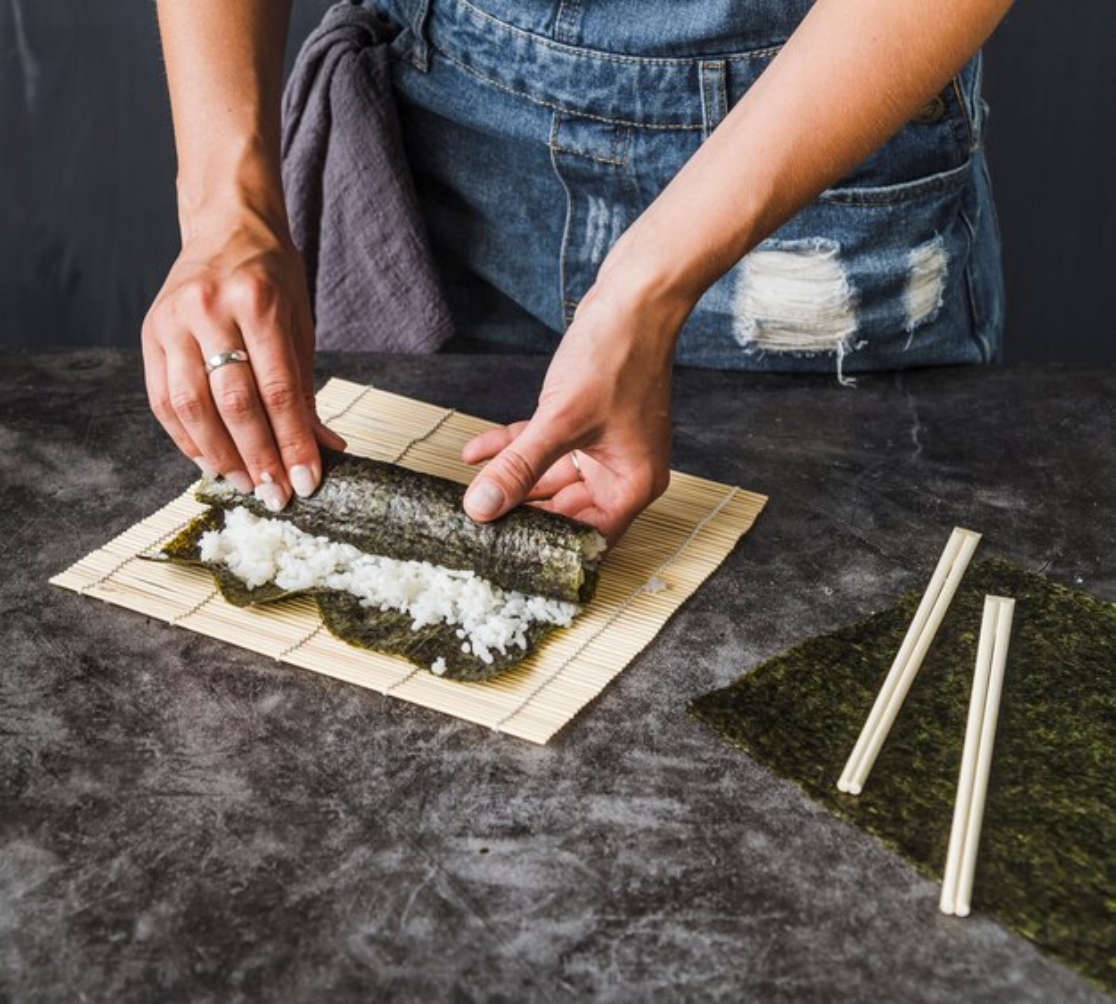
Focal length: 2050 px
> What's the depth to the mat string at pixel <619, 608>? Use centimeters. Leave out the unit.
94.6
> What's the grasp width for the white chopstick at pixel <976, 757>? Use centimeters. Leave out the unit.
1.2
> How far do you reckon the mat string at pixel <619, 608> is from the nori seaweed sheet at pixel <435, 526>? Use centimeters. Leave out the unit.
9.3
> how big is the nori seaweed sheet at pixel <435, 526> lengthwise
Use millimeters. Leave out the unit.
185
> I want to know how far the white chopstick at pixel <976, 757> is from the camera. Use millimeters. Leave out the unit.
846
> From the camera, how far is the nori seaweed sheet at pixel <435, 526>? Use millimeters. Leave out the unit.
944
